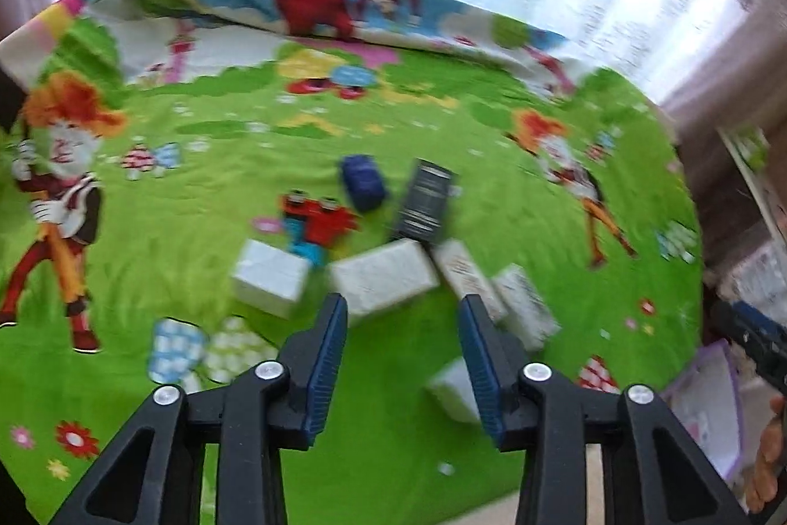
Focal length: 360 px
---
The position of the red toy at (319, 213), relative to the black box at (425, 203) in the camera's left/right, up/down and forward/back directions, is 8.3 cm left, 0.8 cm down and 2.6 cm back.
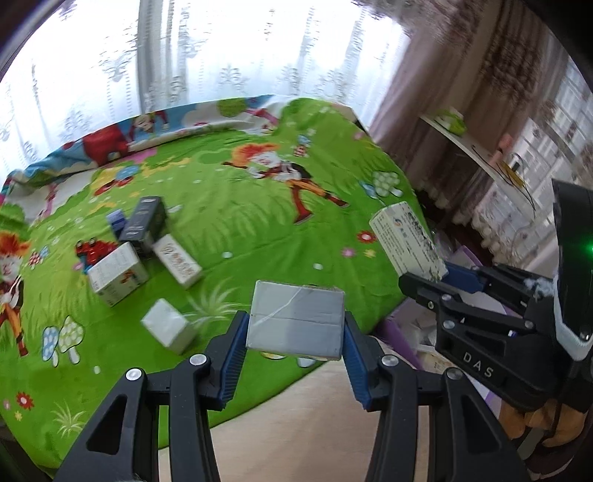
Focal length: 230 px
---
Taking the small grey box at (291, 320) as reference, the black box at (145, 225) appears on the left side in the photo.
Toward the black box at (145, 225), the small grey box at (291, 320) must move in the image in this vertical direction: up.
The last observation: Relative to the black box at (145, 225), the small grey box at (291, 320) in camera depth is closer.
